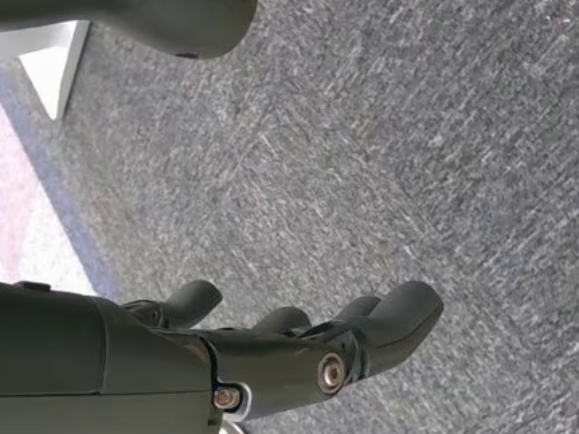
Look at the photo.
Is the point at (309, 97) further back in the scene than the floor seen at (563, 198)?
yes

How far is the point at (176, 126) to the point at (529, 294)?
23.4 inches

